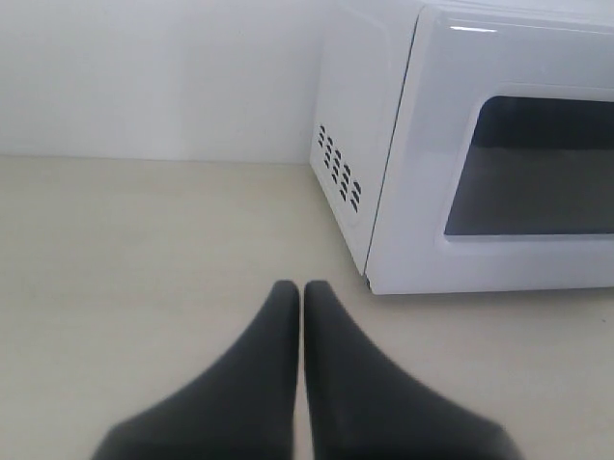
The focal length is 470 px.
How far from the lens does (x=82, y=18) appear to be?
1.702 ft

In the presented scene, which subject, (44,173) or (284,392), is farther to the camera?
(44,173)

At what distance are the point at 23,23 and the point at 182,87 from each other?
17.7cm

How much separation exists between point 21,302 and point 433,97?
0.36m

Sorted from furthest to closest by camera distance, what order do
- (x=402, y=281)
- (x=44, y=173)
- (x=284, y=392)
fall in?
(x=44, y=173), (x=402, y=281), (x=284, y=392)

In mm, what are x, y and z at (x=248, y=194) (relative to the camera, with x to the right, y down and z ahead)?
(-72, -44, 585)

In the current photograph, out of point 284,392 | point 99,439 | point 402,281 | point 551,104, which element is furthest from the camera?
point 402,281

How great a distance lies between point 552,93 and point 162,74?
424 mm

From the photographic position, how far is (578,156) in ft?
1.25

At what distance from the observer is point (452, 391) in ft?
1.17

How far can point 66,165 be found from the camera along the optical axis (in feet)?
1.96

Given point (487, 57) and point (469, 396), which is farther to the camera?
point (469, 396)

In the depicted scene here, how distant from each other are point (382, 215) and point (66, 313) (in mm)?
266

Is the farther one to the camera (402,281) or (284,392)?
(402,281)

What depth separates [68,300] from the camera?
397 millimetres

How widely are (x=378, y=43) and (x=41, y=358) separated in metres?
0.35

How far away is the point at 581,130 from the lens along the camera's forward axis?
0.37m

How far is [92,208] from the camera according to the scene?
52.0 cm

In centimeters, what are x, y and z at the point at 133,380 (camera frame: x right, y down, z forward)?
(-12.0, 10.4, 33.8)

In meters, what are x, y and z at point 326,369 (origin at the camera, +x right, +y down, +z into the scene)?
(0.003, 0.022, 0.075)

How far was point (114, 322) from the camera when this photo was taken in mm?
382

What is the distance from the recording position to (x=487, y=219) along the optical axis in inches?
16.08

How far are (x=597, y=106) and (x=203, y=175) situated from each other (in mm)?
437
